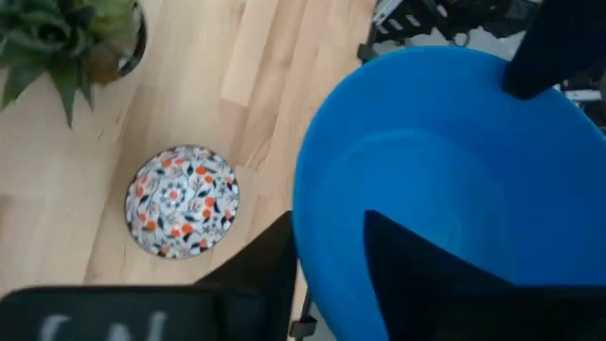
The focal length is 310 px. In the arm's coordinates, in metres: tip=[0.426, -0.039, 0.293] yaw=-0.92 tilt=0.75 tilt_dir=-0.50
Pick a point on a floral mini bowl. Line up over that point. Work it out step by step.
Floral mini bowl: pixel (184, 190)
Going straight down, the gripper lands at: (311, 221)
Error right in the image: about 0.047 m (as if seen from straight overhead; perspective puts the point's pixel left of the landing spot)
Error up in the image: about -0.017 m (as if seen from straight overhead; perspective puts the point's pixel above the landing spot)
Image right, in the arm's axes = (cos(yaw), sin(yaw)) = (cos(-0.92), sin(-0.92)) = (0.606, -0.796)
Image up, in the arm's axes = (-sin(yaw), cos(yaw)) = (0.796, 0.606)
Move = error right * image right + error up * image up = 0.047 * (0.606, -0.796) + (-0.017) * (0.796, 0.606) = (0.015, -0.048) m
New position = tip + move = (0.426, -0.039) + (0.015, -0.048) = (0.441, -0.087) m
Length of the move = sqrt(0.015^2 + (-0.048)^2) = 0.050 m
Lined up already (within 0.02 m)? 0.050 >= 0.02, so no
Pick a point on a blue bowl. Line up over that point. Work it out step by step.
Blue bowl: pixel (474, 162)
Going straight down, the gripper lands at: (311, 221)
Error right in the image: about 0.077 m
Error up in the image: about 0.022 m
Image right, in the arm's axes = (cos(yaw), sin(yaw)) = (cos(-0.92), sin(-0.92)) = (0.606, -0.796)
Image up, in the arm's axes = (-sin(yaw), cos(yaw)) = (0.796, 0.606)
Move = error right * image right + error up * image up = 0.077 * (0.606, -0.796) + 0.022 * (0.796, 0.606) = (0.064, -0.048) m
New position = tip + move = (0.426, -0.039) + (0.064, -0.048) = (0.490, -0.087) m
Length of the move = sqrt(0.064^2 + (-0.048)^2) = 0.080 m
Lined up already (within 0.02 m)? 0.080 >= 0.02, so no
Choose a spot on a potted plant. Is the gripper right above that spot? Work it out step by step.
Potted plant: pixel (74, 39)
Going straight down, the gripper lands at: (311, 221)
Error right in the image: about -0.060 m
Error up in the image: about 0.107 m
Image right, in the arm's axes = (cos(yaw), sin(yaw)) = (cos(-0.92), sin(-0.92)) = (0.606, -0.796)
Image up, in the arm's axes = (-sin(yaw), cos(yaw)) = (0.796, 0.606)
Move = error right * image right + error up * image up = -0.060 * (0.606, -0.796) + 0.107 * (0.796, 0.606) = (0.049, 0.113) m
New position = tip + move = (0.426, -0.039) + (0.049, 0.113) = (0.475, 0.074) m
Length of the move = sqrt(0.049^2 + 0.113^2) = 0.123 m
Lined up (within 0.02 m)? 0.123 >= 0.02, so no
